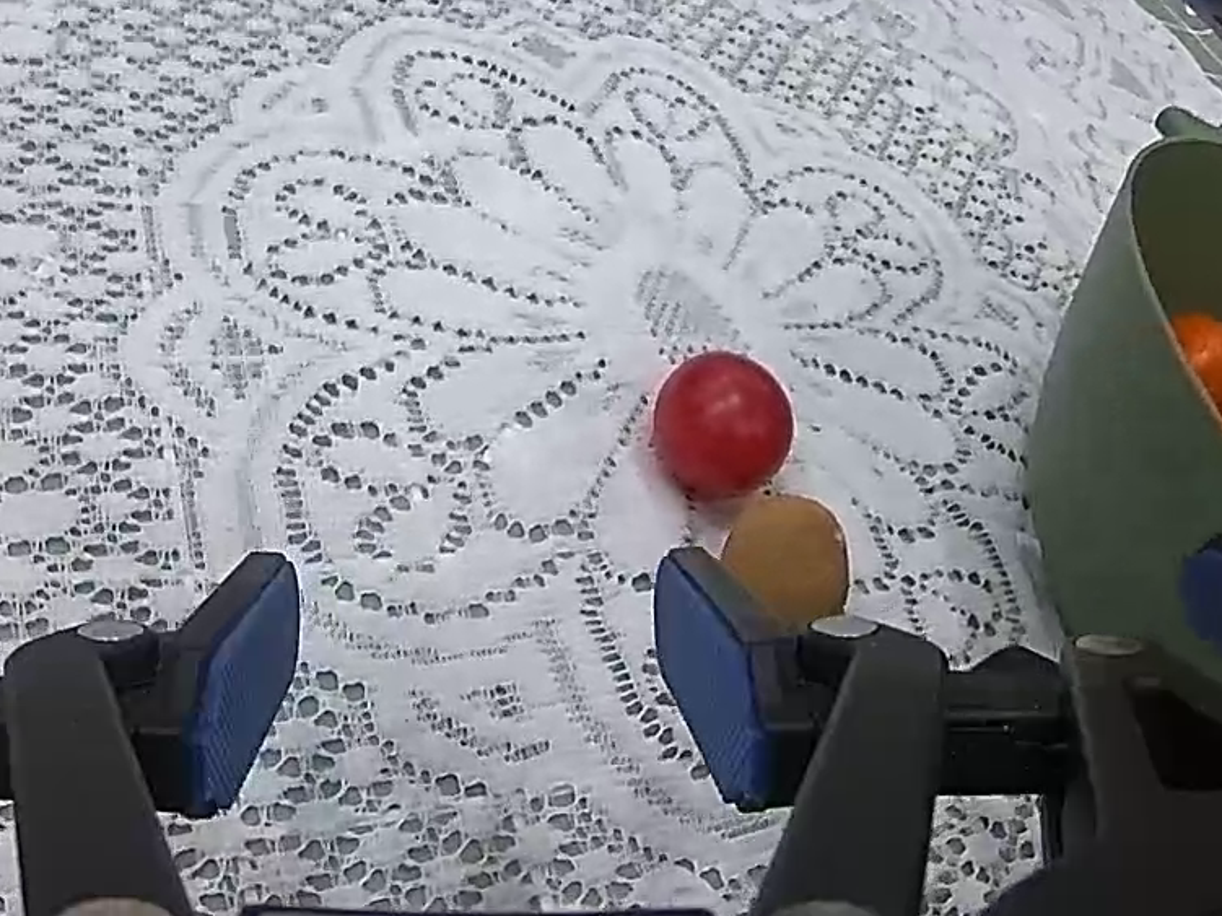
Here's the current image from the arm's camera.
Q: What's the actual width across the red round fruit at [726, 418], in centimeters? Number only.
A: 3
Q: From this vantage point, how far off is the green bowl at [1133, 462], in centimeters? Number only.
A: 22
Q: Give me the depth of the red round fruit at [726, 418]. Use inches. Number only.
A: 10
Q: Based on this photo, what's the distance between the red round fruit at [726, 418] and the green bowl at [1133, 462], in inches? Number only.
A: 3
